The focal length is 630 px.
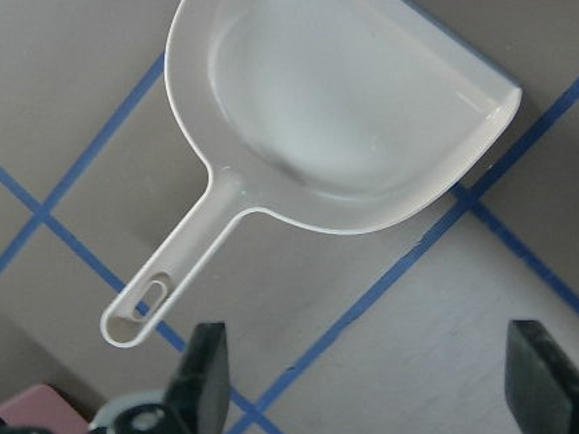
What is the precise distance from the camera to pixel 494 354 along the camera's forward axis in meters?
0.463

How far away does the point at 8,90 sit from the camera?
1.639ft

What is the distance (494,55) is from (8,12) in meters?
0.367

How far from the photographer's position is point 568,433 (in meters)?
0.110

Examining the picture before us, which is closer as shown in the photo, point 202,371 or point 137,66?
point 202,371

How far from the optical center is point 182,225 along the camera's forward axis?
41.0 cm

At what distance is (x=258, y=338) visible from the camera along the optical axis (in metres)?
0.499

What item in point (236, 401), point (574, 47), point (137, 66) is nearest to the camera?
point (574, 47)

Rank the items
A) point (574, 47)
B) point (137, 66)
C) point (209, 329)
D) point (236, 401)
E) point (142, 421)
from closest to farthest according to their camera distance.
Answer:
1. point (142, 421)
2. point (209, 329)
3. point (574, 47)
4. point (137, 66)
5. point (236, 401)

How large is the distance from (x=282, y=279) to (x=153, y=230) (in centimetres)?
10.9

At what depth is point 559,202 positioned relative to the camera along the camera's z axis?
1.418ft

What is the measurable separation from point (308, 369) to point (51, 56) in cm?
31.4

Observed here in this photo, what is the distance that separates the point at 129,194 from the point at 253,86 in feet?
0.434

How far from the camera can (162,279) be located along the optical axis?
41.7 cm

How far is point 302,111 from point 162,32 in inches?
4.78

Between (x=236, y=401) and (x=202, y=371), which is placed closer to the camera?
(x=202, y=371)

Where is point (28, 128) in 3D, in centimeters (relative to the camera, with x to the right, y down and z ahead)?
(-20.6, -7.0, 50.3)

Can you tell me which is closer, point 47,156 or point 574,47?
point 574,47

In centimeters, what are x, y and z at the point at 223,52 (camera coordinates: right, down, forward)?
(-4.8, -12.0, 45.5)

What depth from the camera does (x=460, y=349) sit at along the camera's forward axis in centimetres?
46.8

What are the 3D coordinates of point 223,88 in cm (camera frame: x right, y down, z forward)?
(-4.8, -9.5, 46.0)

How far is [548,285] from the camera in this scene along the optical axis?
0.445 meters

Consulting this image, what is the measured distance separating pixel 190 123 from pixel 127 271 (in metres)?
0.132
